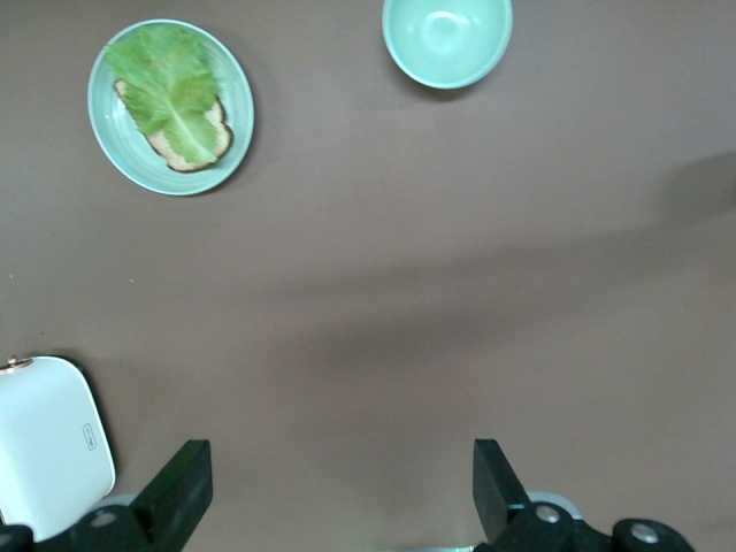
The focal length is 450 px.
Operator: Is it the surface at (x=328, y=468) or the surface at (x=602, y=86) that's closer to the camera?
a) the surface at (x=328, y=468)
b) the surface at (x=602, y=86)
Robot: b)
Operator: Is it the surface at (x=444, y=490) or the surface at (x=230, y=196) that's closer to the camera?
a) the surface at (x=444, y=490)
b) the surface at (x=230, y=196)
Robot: b)
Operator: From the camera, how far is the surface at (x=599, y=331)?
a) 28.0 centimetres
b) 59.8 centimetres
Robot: b)
